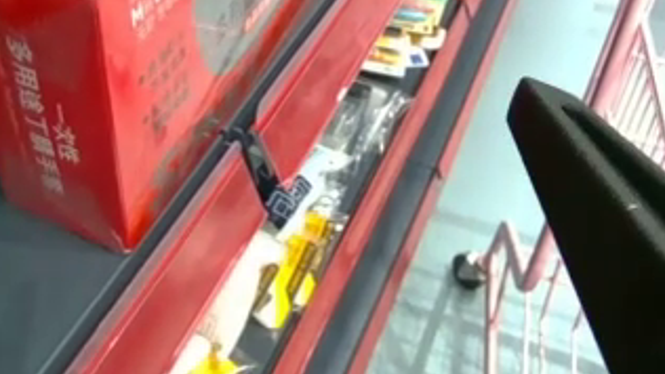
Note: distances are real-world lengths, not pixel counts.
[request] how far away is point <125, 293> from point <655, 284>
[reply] 20.3 cm.
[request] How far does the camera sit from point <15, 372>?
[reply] 23.6 cm.
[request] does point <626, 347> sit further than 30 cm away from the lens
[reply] Nope.
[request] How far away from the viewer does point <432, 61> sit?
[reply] 108.0 cm.
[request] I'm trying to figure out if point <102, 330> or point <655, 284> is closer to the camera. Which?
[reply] Point <655, 284>.
